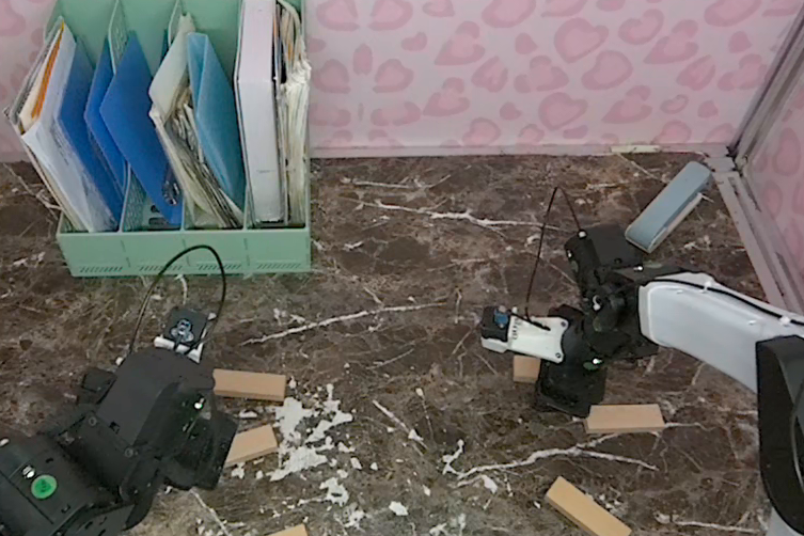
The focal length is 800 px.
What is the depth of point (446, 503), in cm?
89.3
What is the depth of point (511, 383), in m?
0.985
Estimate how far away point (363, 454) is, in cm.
92.8
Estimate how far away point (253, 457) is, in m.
0.925
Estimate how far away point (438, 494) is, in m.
0.895
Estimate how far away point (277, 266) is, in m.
1.083
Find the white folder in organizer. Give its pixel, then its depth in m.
(258, 99), 0.961 m
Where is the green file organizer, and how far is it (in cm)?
(158, 132), 97.2 cm
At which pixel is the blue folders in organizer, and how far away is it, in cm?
(115, 130), 100.8 cm
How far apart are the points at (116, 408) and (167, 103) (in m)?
0.502
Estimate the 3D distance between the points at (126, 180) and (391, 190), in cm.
38.5
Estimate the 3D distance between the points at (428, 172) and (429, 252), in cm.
15.7
